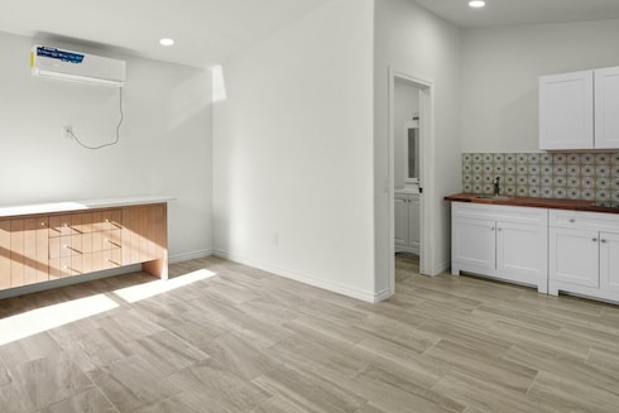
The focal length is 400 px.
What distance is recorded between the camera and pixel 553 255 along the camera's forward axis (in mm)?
3749

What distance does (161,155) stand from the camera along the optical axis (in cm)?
502

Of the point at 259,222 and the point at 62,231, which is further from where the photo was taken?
the point at 259,222

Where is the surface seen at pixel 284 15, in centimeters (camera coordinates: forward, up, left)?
(387, 189, 24)

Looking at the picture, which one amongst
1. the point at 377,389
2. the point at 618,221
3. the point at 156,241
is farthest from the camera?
the point at 156,241

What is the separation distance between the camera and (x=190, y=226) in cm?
533

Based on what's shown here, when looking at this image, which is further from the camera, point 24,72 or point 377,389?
point 24,72

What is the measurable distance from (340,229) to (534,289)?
79.7 inches

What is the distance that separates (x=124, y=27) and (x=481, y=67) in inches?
154

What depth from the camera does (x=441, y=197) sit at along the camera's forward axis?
4.49 m

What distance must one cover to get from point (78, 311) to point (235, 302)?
136 centimetres

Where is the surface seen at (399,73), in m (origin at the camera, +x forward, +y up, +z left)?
(3.73, 1.26, -0.86)

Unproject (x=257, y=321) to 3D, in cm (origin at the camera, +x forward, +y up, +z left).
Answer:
(327, -92, 42)

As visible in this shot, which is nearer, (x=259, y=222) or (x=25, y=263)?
(x=25, y=263)

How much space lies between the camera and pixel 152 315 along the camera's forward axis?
3.47m

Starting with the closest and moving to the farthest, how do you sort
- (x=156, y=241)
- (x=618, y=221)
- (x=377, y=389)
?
(x=377, y=389), (x=618, y=221), (x=156, y=241)

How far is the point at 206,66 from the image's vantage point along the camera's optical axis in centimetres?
531

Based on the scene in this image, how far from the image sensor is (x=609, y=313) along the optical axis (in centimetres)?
333

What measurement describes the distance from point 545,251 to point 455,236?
0.89 meters

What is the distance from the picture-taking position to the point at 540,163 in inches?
172

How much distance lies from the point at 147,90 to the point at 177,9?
1.57 metres

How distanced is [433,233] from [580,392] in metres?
2.27

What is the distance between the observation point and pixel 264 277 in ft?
14.6
